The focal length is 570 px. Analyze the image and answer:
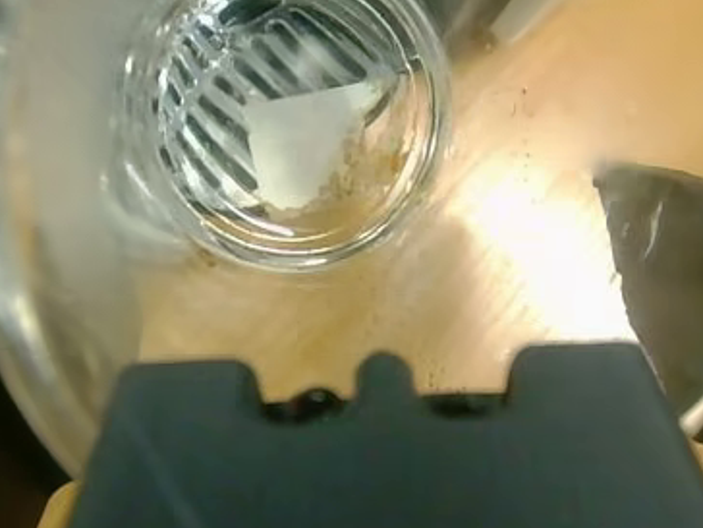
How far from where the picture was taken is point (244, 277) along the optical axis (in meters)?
0.14

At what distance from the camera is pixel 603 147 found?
0.513 feet

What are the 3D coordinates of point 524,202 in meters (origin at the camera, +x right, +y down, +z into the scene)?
(0.047, -0.017, 0.155)

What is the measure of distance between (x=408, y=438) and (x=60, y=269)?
0.07 metres

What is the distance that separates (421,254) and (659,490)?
106 millimetres

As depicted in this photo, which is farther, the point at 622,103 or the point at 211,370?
the point at 622,103

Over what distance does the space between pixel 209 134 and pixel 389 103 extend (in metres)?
0.04

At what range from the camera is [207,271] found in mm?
138

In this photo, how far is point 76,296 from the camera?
0.09 metres

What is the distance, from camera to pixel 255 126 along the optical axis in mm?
133

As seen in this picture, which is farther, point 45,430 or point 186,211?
point 186,211

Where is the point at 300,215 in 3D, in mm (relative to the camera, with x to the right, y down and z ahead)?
(-13, -12, 141)

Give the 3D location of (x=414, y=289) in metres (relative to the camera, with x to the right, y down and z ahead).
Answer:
(0.016, 0.007, 0.150)

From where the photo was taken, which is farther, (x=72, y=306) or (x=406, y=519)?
(x=72, y=306)

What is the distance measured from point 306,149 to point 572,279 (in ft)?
0.26

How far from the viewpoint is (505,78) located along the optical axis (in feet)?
0.51

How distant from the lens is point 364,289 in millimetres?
147

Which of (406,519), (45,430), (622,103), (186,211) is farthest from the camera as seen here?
(622,103)

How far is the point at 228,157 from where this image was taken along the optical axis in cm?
13.3

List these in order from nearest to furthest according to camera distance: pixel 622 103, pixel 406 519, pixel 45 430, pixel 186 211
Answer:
pixel 406 519
pixel 45 430
pixel 186 211
pixel 622 103

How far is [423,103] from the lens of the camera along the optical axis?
0.474 feet

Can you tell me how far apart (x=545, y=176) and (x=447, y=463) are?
123 mm
